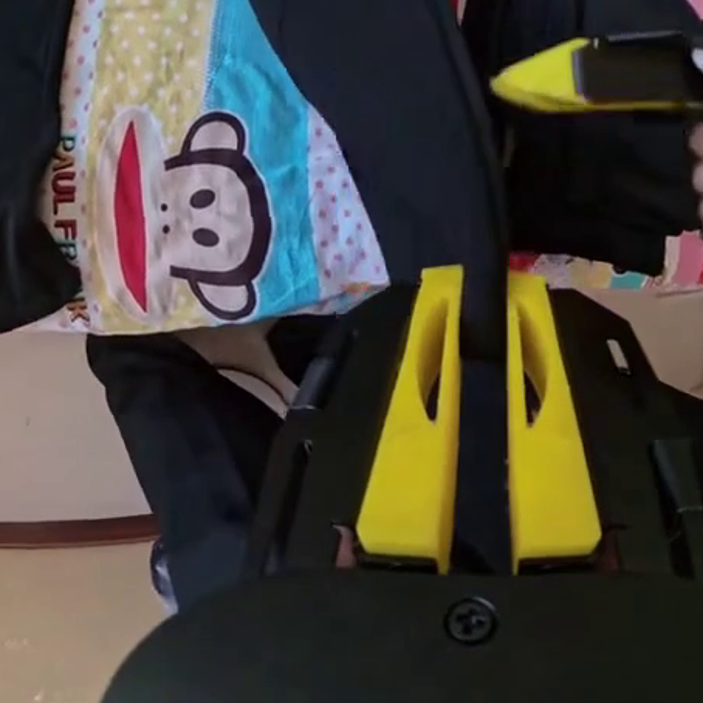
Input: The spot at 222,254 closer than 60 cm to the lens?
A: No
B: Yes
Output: B: Yes
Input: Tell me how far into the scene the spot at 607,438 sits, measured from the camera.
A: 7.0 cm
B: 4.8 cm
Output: A: 7.0 cm
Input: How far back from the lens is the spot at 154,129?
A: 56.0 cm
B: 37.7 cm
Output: B: 37.7 cm
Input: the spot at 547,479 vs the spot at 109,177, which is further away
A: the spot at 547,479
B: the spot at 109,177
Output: B: the spot at 109,177
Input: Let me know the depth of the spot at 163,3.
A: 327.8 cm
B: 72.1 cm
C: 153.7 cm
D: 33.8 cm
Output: D: 33.8 cm
